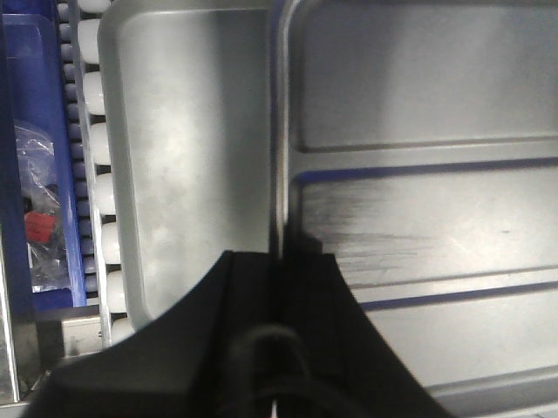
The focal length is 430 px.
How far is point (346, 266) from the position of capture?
0.14 m

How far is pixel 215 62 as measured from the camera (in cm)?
30.8

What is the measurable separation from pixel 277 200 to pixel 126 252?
21.5cm

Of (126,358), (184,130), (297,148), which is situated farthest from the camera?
(184,130)

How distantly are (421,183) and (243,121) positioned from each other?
19.4 cm

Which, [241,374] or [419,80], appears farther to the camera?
[419,80]

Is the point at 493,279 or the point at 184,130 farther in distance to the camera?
the point at 184,130

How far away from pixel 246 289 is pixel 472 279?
9.2 cm

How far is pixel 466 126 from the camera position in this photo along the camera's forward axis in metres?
0.13

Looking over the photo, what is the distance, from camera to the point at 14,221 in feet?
1.15

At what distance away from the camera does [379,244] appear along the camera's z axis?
0.14 m

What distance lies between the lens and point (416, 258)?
14.4 cm

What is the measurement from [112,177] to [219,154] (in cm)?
7.6

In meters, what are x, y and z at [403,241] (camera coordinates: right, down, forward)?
(0.044, 0.017, 0.141)

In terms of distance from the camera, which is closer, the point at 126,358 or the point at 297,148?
the point at 126,358

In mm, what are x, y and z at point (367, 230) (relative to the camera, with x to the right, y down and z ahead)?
(31, 13, 136)

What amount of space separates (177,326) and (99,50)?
0.871 ft

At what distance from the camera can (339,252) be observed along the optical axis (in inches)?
5.36

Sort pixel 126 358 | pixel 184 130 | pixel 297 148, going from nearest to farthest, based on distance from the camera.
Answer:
1. pixel 126 358
2. pixel 297 148
3. pixel 184 130

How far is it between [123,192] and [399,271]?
22.0 cm

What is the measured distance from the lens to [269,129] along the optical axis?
122mm

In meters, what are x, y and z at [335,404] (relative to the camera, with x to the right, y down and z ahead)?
(0.010, 0.031, 0.063)

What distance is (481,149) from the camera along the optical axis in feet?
0.45
